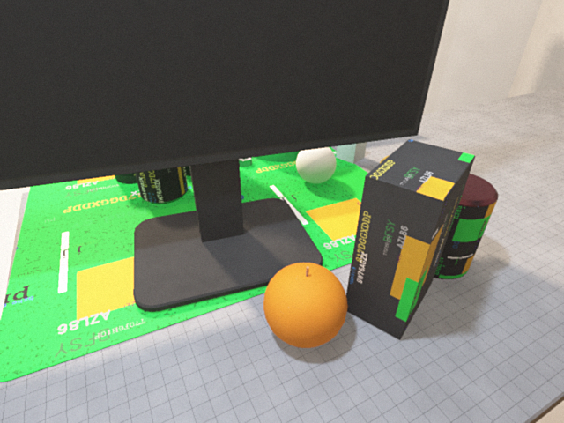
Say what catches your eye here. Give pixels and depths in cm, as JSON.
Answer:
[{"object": "monitor", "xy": [206, 113], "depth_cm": 35.5}, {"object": "box", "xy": [404, 232], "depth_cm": 28.7}, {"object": "ball", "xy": [315, 165], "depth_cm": 55.8}]

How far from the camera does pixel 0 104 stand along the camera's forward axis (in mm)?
296

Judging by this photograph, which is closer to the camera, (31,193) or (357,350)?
(357,350)

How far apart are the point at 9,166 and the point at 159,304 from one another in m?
0.189

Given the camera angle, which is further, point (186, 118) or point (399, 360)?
point (186, 118)

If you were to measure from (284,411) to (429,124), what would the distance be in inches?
30.06

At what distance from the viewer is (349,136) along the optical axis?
42.5cm

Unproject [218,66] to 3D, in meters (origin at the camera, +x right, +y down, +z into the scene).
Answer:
(-0.060, -0.138, 0.335)

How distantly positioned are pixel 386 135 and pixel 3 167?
1.336ft

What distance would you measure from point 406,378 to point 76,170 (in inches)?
14.39

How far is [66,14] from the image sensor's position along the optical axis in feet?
0.913

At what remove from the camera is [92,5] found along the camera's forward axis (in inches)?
11.04

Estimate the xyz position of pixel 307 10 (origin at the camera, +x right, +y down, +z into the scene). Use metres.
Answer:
(0.025, -0.191, 0.334)

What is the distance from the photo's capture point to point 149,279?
0.395 m

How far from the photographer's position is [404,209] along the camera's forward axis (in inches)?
10.95

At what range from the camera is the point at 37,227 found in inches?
19.28

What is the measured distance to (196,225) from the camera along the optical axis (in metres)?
0.482

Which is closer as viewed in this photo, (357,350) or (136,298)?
(357,350)
